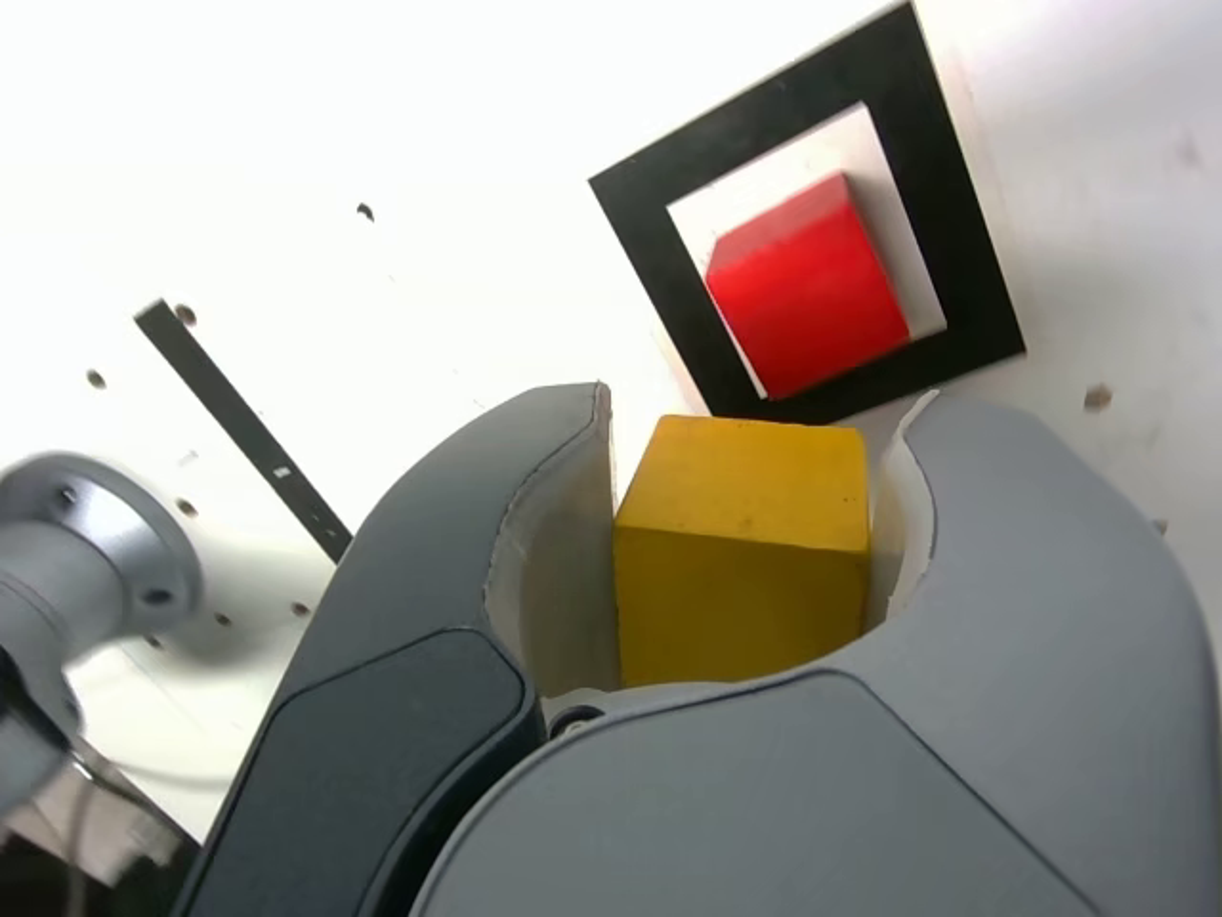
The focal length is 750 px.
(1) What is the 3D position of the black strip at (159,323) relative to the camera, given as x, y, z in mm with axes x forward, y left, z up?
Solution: (292, 176, 54)
